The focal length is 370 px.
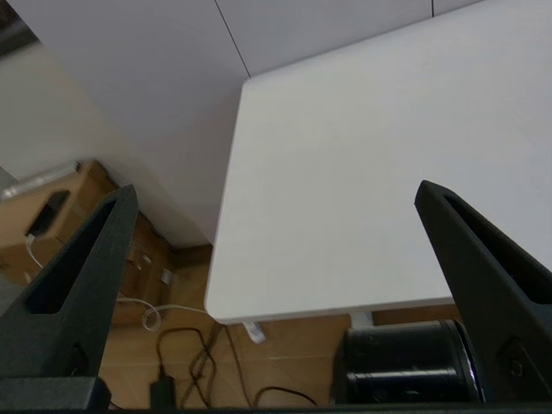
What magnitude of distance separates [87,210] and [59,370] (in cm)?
124.8

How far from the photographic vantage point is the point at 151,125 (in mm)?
1007

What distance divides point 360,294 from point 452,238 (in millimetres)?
359

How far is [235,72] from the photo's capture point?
0.87 meters

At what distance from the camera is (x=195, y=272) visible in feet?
5.12

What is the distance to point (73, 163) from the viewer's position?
125.8 cm

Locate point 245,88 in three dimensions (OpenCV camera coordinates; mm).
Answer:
(-72, -269, 846)

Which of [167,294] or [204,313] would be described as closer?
[204,313]

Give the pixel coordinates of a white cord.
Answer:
(151, 314)

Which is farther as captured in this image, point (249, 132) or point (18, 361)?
point (249, 132)

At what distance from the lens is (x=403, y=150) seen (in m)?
0.57

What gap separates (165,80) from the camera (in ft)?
2.94

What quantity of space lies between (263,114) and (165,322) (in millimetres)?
1035

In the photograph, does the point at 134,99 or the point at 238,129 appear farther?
the point at 134,99

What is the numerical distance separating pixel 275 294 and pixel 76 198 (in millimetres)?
918

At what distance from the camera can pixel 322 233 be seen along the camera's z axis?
52.2 cm

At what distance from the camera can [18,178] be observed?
4.401 ft

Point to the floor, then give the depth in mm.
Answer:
[283,351], 1218 mm

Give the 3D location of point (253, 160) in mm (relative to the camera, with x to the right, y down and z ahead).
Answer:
(-43, -85, 675)
